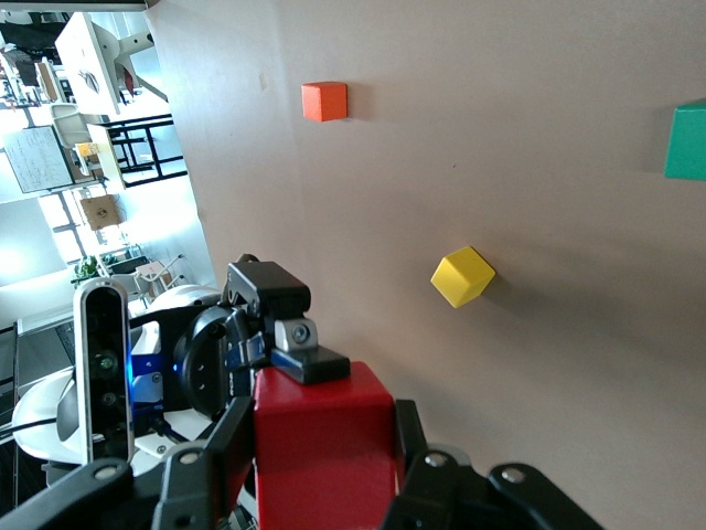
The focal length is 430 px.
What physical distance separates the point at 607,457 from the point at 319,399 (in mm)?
481

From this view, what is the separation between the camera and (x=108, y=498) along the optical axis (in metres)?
0.101

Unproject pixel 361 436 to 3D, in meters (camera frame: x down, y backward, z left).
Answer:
(0.058, -0.147, -0.002)

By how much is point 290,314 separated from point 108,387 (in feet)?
0.503

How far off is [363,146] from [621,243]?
387 millimetres

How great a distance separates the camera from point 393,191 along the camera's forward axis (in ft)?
2.069

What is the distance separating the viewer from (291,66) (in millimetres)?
739

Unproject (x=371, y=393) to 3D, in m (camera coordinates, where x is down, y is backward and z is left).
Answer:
(0.045, -0.151, -0.005)

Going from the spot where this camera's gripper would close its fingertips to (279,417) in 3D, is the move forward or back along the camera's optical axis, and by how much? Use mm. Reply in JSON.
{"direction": "back", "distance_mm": 21}

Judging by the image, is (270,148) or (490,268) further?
(270,148)

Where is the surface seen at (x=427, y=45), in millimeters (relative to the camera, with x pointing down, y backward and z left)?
(-258, -496, -84)

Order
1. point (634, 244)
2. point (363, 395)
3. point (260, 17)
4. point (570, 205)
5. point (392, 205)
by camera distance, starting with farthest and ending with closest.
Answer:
point (260, 17), point (392, 205), point (570, 205), point (634, 244), point (363, 395)

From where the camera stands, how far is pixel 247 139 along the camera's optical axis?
98.0cm

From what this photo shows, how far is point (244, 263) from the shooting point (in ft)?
0.805

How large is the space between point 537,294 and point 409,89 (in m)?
0.296

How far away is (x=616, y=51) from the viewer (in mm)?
348

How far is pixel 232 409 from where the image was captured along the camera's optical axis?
5.74 inches

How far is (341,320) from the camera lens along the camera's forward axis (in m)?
0.902

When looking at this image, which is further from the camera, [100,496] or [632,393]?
[632,393]

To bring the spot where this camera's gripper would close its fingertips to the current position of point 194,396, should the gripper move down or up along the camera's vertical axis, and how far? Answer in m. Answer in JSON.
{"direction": "down", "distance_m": 0.029}

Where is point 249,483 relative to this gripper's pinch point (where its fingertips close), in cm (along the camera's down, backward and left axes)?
(4.7, -4.6, 4.2)

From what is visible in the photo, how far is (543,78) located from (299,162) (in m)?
0.512

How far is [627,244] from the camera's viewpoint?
39.1 cm

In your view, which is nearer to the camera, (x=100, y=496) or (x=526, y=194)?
(x=100, y=496)

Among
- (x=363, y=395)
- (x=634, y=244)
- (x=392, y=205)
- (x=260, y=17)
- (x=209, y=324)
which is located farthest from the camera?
(x=260, y=17)

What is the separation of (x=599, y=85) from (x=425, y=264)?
323 millimetres

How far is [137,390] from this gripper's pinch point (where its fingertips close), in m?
0.199
